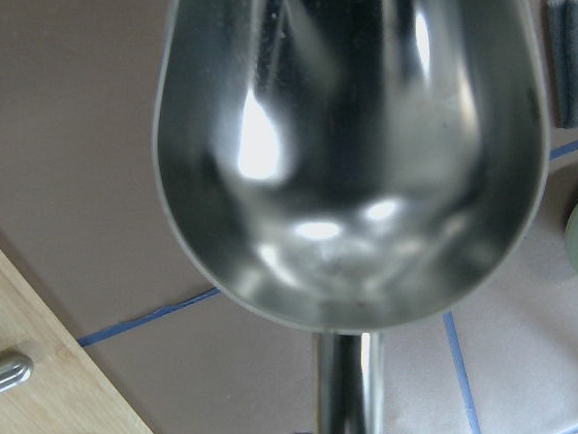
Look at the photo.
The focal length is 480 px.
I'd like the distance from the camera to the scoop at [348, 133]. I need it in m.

0.146 m

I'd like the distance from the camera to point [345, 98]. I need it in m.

0.147 m

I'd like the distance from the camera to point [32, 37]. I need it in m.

0.337 m

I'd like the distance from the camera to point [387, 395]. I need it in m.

0.536 m

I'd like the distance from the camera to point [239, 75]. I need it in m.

0.152 m

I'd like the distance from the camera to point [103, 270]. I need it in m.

0.415 m

